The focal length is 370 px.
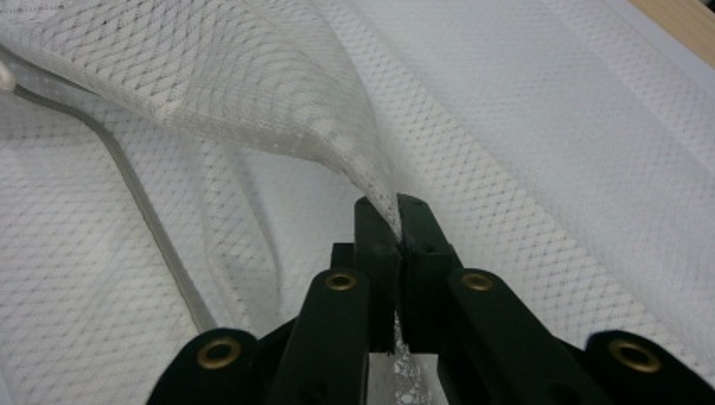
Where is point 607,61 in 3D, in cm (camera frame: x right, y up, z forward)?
(18.5, 10.4, 26.9)

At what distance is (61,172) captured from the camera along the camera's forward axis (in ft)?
0.664

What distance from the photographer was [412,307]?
8.4cm

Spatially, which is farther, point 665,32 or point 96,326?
point 665,32

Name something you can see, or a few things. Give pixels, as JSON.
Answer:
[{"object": "mesh bag", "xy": [547, 152]}]

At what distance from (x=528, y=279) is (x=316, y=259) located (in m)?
0.118

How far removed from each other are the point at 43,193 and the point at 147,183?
55 mm

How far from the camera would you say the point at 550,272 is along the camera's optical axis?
0.673 feet

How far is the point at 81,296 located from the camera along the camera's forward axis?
18.2 cm

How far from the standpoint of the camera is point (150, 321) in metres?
0.179

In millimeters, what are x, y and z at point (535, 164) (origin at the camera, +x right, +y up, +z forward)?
(113, 24, 231)

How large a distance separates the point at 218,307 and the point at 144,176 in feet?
0.285

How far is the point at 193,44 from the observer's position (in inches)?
6.11

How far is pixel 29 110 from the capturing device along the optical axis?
0.209 meters

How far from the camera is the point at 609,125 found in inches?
9.76

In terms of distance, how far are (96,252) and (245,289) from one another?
0.082m

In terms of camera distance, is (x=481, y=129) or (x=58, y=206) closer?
(x=58, y=206)
